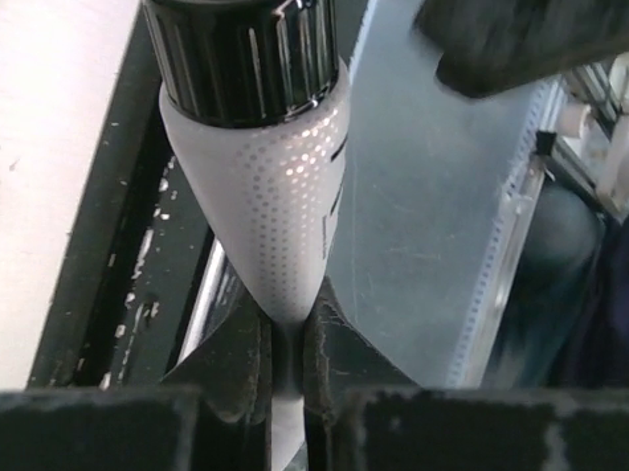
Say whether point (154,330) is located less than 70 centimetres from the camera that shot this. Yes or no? yes
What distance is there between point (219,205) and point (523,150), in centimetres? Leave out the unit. 65.0
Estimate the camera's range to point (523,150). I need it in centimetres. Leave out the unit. 67.4
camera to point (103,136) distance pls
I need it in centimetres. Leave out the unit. 27.0
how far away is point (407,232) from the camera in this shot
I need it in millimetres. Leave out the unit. 507
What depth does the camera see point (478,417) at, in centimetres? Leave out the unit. 3.4
